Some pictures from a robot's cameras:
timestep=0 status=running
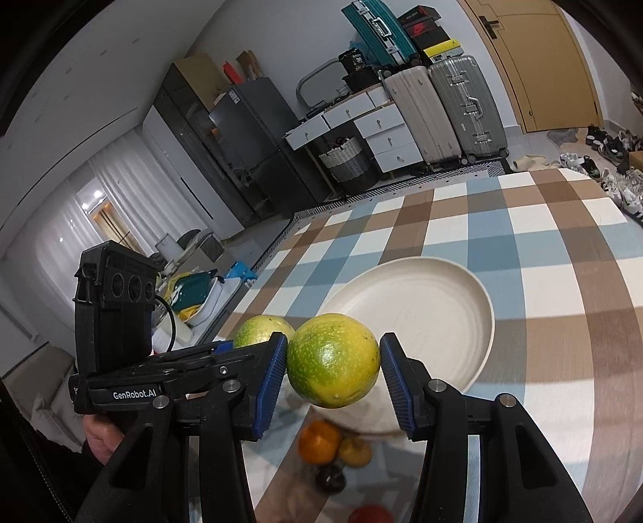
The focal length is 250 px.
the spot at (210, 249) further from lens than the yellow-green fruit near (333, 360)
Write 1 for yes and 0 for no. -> 1
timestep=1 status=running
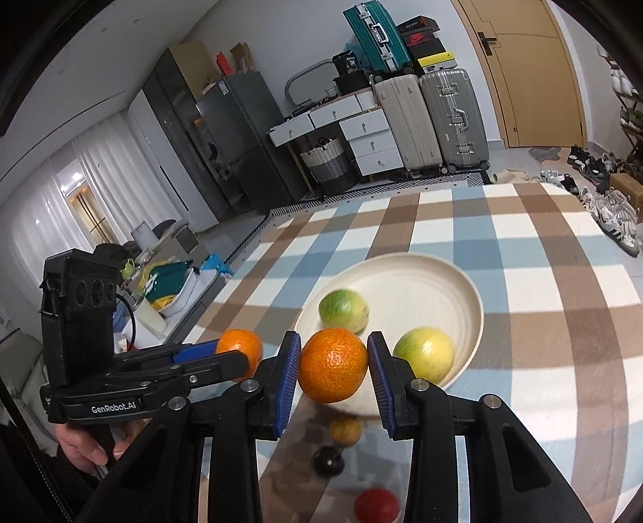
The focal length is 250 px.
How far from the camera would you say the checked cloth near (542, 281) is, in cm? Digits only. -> 20.0
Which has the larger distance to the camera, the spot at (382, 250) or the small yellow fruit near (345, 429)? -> spot at (382, 250)
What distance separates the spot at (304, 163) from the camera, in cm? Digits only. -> 215.6
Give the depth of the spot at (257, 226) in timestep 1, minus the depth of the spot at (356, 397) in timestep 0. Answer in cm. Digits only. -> 223.8
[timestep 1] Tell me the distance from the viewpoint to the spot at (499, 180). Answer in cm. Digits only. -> 126.5
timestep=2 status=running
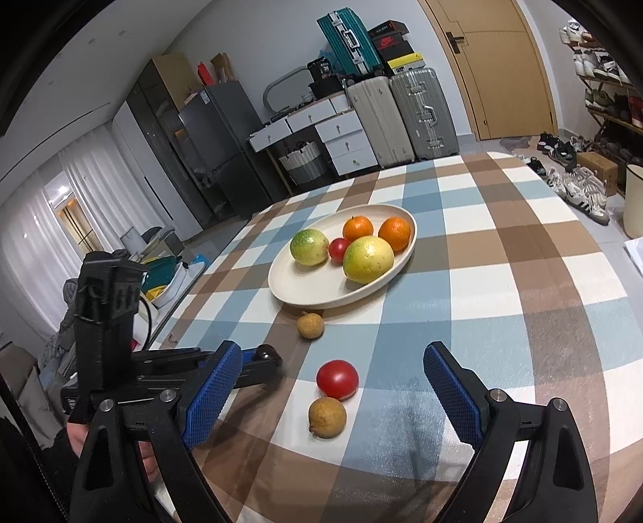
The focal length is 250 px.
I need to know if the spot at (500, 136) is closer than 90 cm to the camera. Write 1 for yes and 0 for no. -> 0
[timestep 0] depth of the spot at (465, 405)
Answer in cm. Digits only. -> 6.2
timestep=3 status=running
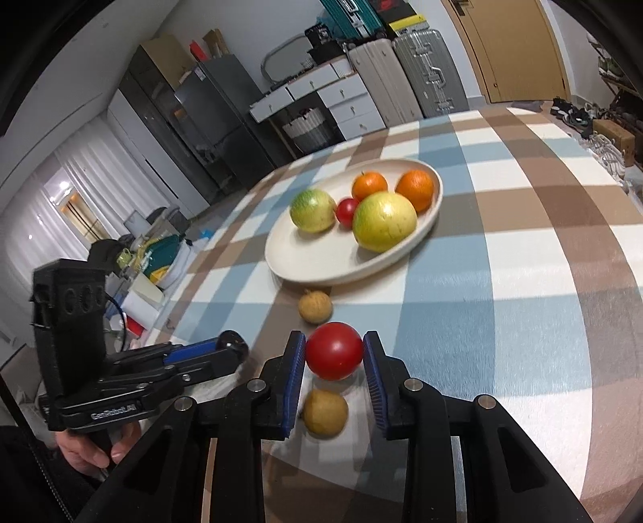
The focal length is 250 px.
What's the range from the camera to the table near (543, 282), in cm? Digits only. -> 12.2
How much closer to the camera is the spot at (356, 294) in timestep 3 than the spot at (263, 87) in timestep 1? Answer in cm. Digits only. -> 170.5
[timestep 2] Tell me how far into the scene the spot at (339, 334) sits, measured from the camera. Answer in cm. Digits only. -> 23.2
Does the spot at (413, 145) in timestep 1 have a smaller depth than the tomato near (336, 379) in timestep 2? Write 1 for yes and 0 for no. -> 0
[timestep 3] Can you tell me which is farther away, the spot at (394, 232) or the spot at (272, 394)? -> spot at (394, 232)
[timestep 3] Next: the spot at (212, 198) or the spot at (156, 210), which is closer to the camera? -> spot at (156, 210)
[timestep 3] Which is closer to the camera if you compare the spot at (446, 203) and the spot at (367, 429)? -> spot at (367, 429)
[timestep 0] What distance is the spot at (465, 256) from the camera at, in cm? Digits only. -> 26.8
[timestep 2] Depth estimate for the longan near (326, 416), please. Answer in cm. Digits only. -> 14.7
